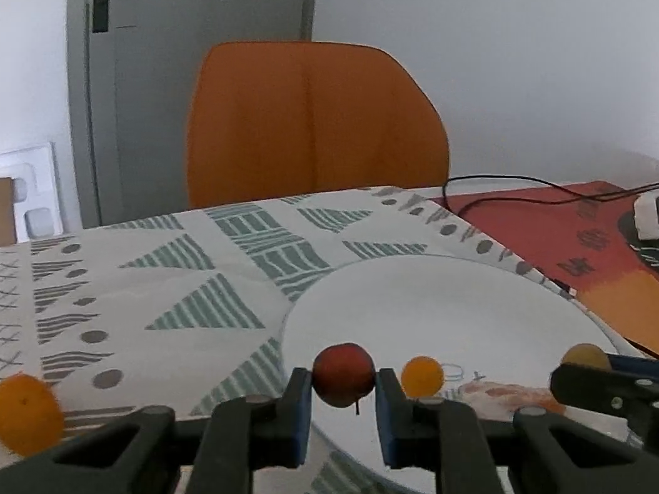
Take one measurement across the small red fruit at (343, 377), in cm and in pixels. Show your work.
Real size ≈ 2.2 cm
Edge pixels: (343, 343), (343, 408)
Apparent size = 408 - 343 = 65 px
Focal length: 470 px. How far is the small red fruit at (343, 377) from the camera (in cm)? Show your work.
Depth = focal length × real size / apparent size = 470 × 2.2 / 65 = 15.9 cm
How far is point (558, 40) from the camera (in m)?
0.813
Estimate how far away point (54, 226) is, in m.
1.394
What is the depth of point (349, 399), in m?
0.153
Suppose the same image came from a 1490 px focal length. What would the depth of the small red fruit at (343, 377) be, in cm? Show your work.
Depth = focal length × real size / apparent size = 1490 × 2.2 / 65 = 50.4 cm
